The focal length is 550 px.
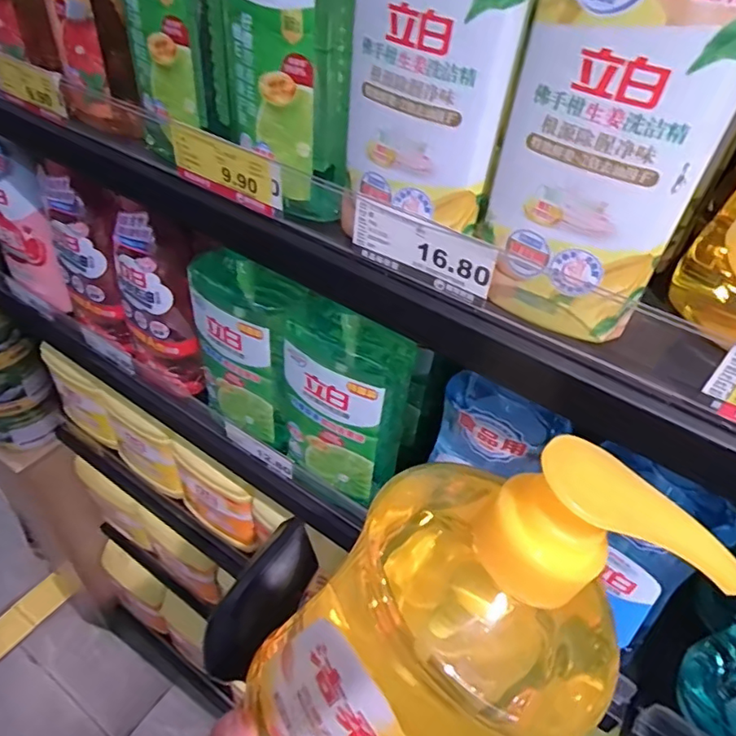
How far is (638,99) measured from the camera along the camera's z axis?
0.740ft

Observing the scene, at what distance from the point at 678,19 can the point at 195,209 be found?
550 millimetres

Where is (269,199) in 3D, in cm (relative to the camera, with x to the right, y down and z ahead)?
(-6.5, -11.1, 36.0)

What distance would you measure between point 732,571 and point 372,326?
328 millimetres

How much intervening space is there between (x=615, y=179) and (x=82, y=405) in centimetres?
93.4

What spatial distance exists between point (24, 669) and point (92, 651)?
0.499ft

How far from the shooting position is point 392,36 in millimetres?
268

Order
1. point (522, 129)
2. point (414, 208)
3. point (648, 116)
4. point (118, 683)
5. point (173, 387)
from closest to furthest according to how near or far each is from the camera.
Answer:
point (648, 116), point (522, 129), point (414, 208), point (173, 387), point (118, 683)

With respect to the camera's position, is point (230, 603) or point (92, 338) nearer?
point (230, 603)

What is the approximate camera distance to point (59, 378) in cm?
92.0

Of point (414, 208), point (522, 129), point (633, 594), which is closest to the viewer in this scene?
point (522, 129)

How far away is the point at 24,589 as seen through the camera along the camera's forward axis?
1517 mm

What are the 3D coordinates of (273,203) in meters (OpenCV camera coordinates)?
(-0.062, -0.108, 0.360)

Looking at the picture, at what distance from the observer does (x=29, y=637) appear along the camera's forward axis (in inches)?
55.33

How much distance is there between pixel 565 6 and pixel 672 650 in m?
0.491

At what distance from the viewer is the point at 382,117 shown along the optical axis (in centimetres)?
29.7

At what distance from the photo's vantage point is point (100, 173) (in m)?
0.559

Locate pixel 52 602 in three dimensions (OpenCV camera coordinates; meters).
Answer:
(-0.883, 0.655, 1.534)

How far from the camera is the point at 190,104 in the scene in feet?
1.233

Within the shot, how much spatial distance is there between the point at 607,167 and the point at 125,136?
378 millimetres

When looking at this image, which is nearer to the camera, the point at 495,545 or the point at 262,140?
the point at 495,545

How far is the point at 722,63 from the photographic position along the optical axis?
209 mm

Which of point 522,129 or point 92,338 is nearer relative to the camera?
point 522,129
